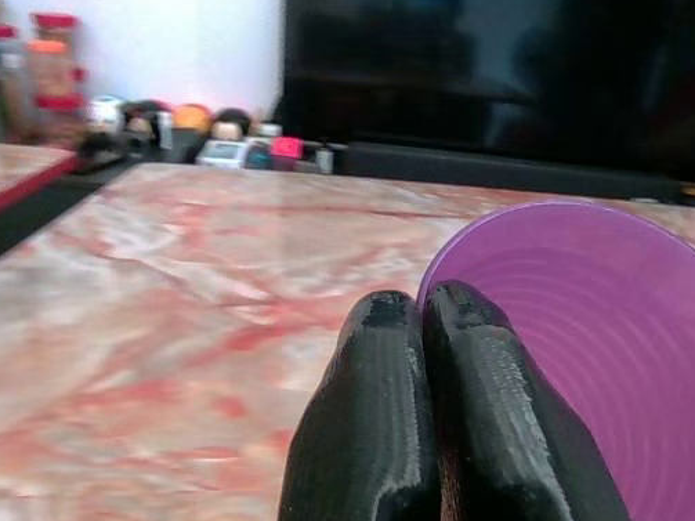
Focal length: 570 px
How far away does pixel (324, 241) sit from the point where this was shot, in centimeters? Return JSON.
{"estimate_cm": 59.3}

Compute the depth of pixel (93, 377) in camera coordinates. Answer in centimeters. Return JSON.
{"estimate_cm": 36.6}

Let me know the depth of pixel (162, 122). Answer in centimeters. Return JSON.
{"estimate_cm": 140.1}

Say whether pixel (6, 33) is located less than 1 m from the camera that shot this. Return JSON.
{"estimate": false}

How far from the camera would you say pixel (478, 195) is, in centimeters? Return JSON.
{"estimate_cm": 81.6}

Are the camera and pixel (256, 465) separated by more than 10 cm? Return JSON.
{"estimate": true}

